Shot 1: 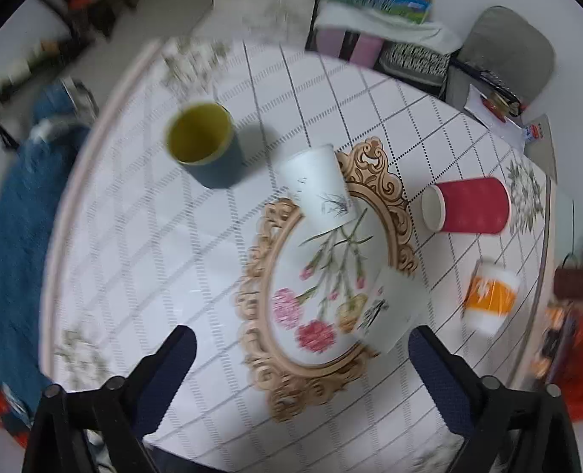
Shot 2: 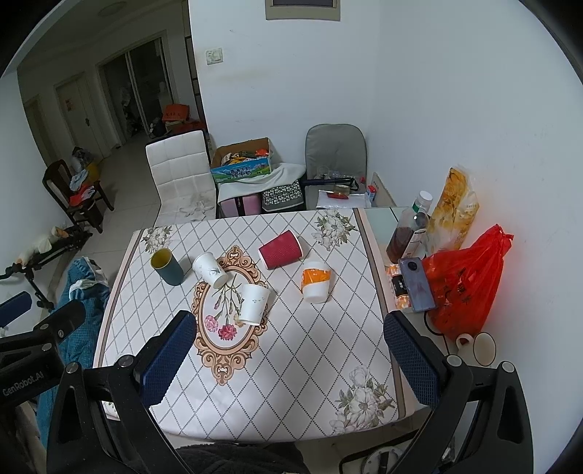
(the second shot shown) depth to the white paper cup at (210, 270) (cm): 61.0
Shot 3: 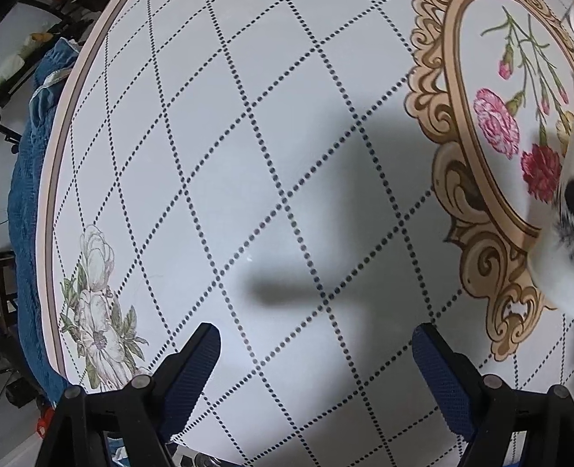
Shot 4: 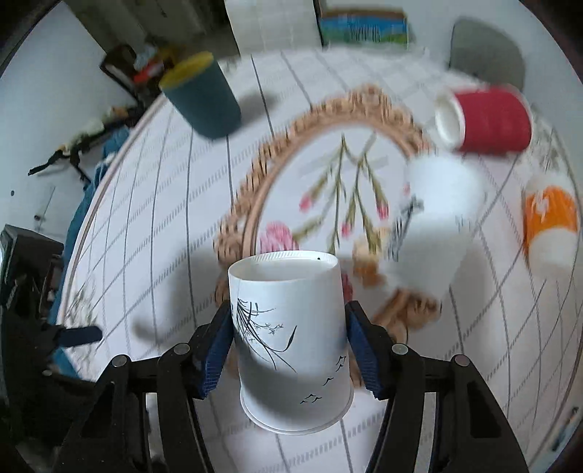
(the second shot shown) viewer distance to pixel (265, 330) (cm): 55.5
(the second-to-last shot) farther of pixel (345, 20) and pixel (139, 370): pixel (139, 370)
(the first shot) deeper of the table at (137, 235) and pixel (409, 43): pixel (409, 43)
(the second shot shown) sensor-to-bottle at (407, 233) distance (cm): 58.4
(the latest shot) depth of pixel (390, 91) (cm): 24.9
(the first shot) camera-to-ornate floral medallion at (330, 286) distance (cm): 36.5
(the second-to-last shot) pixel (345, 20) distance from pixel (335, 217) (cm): 17.7
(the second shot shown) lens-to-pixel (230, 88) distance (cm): 106.4
